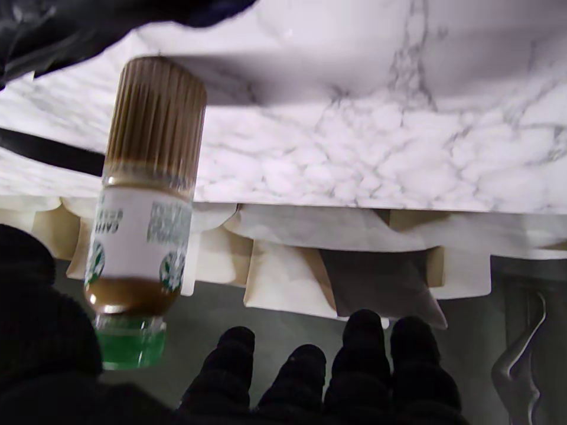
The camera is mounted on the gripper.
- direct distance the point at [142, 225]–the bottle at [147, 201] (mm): 13
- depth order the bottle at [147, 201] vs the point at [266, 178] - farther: point at [266, 178]
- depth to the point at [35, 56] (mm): 118
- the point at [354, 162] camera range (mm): 313
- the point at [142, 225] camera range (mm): 166
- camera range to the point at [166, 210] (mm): 174
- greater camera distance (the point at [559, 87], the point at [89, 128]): point at [89, 128]
